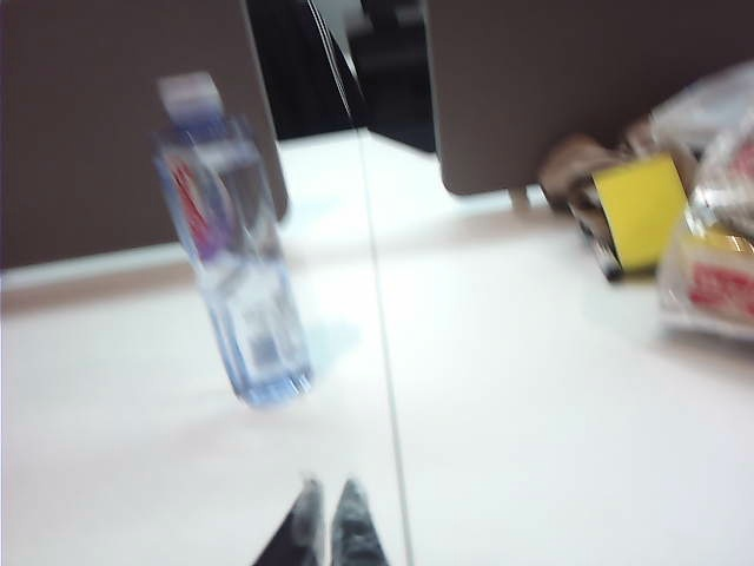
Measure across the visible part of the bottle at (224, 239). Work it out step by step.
Real span: about 6.0 cm
Endpoints: (185, 251), (274, 225)
Span in pixels = sqrt((274 - 185)^2 + (251 - 225)^2) = 93 px
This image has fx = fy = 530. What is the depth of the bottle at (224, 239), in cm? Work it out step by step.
Depth = focal length * real span / span in pixels = 530 * 6.0 / 93 = 34.2 cm
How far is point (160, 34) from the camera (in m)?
0.584
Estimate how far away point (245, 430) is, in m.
0.375
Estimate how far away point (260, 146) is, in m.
0.645
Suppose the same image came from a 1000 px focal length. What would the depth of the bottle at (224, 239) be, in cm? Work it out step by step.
Depth = focal length * real span / span in pixels = 1000 * 6.0 / 93 = 64.5 cm
